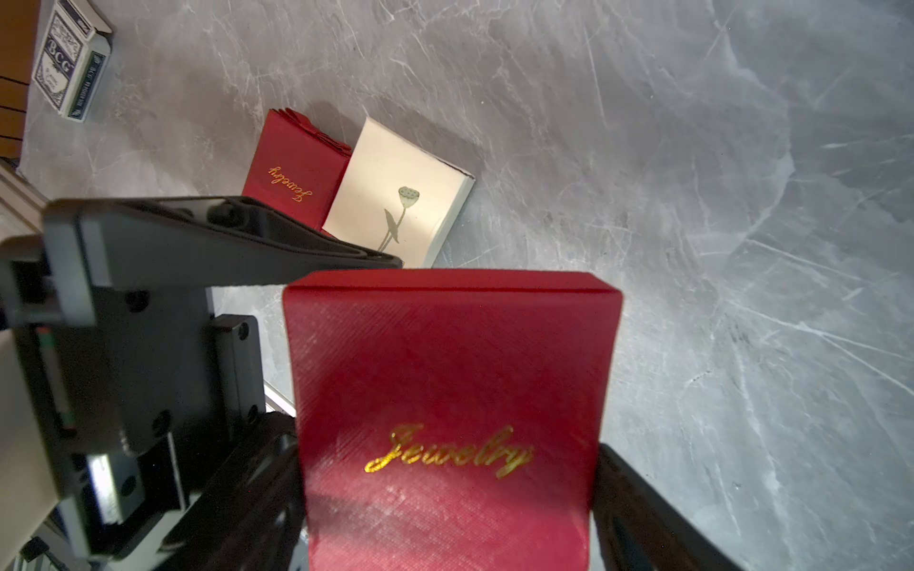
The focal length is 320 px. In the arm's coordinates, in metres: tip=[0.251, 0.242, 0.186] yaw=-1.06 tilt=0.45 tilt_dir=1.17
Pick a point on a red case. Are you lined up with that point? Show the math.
Red case: pixel (461, 353)
Spot straight below the gripper: (449, 461)
Gap right in the image ≈ 0.007 m
Gap up in the image ≈ 0.035 m
Image right, in the arm's axes = (cos(yaw), sin(yaw)) = (cos(-1.06), sin(-1.06)) = (0.489, -0.872)
Image up, in the arm's axes = (-sin(yaw), cos(yaw)) = (0.872, 0.489)
Move = gap right × image right + gap up × image up = 0.007 × (0.489, -0.872) + 0.035 × (0.872, 0.489) = (0.034, 0.011) m
New position = tip + move = (0.251, 0.242) + (0.034, 0.011) = (0.285, 0.253) m
Distance to move = √(0.034² + 0.011²) = 0.036 m
Lined up (within 0.02 m)? 0.036 ≥ 0.02, so no
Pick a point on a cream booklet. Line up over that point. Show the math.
Cream booklet: pixel (401, 195)
Spot straight below the gripper: (449, 461)
Gap right in the image ≈ -0.076 m
Gap up in the image ≈ 0.091 m
Image right, in the arm's axes = (cos(yaw), sin(yaw)) = (cos(-1.06), sin(-1.06)) = (0.489, -0.872)
Image up, in the arm's axes = (-sin(yaw), cos(yaw)) = (0.872, 0.489)
Move = gap right × image right + gap up × image up = -0.076 × (0.489, -0.872) + 0.091 × (0.872, 0.489) = (0.042, 0.111) m
New position = tip + move = (0.251, 0.242) + (0.042, 0.111) = (0.293, 0.353) m
Distance to move = √(0.042² + 0.111²) = 0.119 m
Lined up already (within 0.02 m)? 0.119 ≥ 0.02, so no
